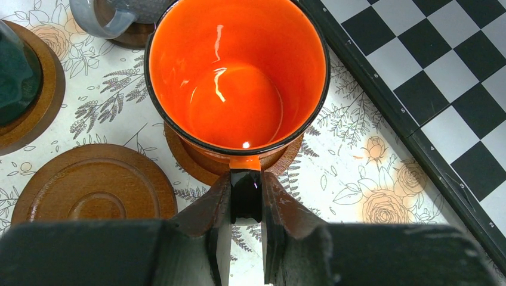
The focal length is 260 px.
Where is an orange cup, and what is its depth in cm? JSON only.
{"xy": [237, 71], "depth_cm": 16.9}
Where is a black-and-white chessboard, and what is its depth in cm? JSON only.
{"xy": [420, 47], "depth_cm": 21.6}
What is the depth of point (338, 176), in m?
0.211
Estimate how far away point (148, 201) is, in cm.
18.6
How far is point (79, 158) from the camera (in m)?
0.186
